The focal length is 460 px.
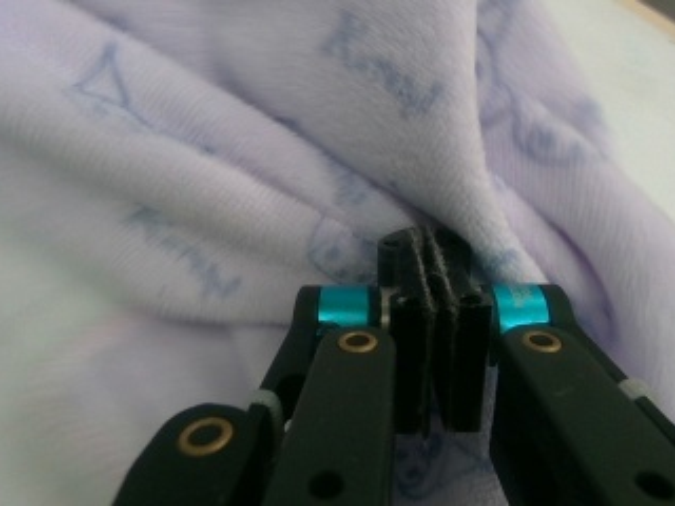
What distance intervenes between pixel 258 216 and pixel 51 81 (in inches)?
2.31

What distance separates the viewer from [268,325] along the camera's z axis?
10.0 cm

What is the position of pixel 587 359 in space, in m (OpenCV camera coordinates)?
(0.036, 0.015, 0.064)

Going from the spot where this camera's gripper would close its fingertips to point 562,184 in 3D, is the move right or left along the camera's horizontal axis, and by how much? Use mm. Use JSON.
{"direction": "right", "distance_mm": 40}

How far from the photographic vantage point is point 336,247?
10.6 centimetres

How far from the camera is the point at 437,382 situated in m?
0.08

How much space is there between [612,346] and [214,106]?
4.46 inches

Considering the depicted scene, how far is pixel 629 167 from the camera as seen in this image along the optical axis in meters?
0.18

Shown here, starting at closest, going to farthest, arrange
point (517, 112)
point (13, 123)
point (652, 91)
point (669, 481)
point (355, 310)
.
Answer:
point (669, 481)
point (355, 310)
point (13, 123)
point (517, 112)
point (652, 91)

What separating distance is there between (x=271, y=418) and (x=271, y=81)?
9.1 cm

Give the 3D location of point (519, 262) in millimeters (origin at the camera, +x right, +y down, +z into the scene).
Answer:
(39, 2, 94)

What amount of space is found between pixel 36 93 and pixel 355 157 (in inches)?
2.84

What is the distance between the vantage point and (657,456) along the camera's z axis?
0.154 feet

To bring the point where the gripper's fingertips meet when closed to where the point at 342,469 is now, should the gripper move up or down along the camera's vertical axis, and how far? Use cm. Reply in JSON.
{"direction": "down", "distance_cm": 1.7}

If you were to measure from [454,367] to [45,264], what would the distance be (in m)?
0.10

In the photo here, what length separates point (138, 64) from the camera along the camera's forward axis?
0.404ft

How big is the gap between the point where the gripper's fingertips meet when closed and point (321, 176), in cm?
3.3

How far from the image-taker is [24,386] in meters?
0.11

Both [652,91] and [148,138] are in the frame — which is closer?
[148,138]

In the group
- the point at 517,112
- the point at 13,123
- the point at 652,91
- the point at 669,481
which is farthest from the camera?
the point at 652,91

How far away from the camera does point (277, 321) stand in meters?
0.10

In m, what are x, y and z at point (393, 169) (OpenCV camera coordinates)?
(0.013, -0.019, 0.105)

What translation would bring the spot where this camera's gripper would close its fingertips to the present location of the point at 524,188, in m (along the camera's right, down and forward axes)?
(0.033, -0.024, 0.009)

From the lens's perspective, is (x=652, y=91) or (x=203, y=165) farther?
(x=652, y=91)

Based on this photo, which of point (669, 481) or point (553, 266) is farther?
point (553, 266)

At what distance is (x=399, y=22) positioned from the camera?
0.328 feet

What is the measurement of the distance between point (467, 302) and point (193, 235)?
0.206 feet
